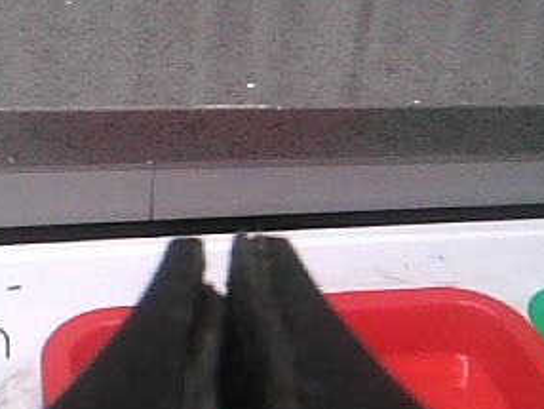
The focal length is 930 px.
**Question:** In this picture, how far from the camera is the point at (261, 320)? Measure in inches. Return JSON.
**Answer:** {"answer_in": 3.9}

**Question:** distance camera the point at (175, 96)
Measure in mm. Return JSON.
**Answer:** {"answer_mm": 593}

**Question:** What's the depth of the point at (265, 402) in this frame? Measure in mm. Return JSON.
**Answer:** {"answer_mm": 89}

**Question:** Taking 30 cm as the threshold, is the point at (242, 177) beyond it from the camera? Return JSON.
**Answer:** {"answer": true}

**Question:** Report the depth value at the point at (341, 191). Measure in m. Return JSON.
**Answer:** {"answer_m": 0.654}

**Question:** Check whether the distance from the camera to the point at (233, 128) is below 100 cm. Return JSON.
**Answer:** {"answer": true}

